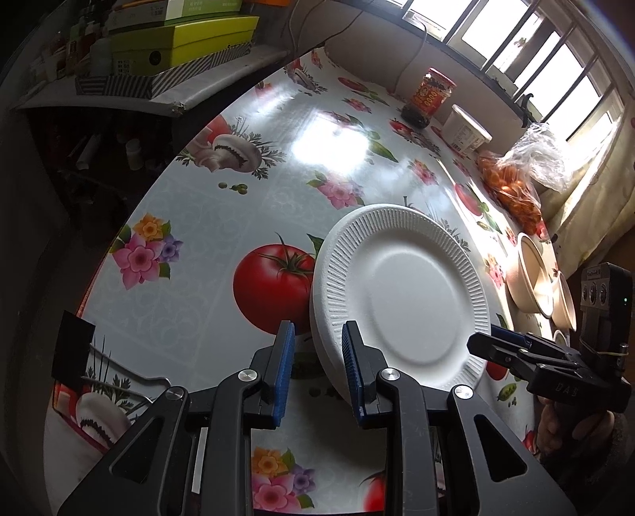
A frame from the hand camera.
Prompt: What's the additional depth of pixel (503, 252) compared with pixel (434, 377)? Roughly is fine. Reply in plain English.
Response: The depth offset of pixel (503, 252) relative to pixel (434, 377) is 17 cm.

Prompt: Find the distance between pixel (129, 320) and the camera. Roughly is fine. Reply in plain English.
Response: Pixel (129, 320) lies at roughly 12 cm from the camera.

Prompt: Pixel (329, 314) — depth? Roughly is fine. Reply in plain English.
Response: From the look of it, pixel (329, 314) is 13 cm from the camera.

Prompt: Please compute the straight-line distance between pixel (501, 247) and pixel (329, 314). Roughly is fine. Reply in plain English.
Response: Between pixel (501, 247) and pixel (329, 314), the distance is 36 cm.

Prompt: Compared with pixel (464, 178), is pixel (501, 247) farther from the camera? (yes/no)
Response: no

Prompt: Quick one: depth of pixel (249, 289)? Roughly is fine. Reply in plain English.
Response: Measured from the camera, pixel (249, 289) is 16 cm away.

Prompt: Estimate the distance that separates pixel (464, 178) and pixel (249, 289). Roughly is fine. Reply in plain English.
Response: The distance from pixel (464, 178) to pixel (249, 289) is 44 cm.

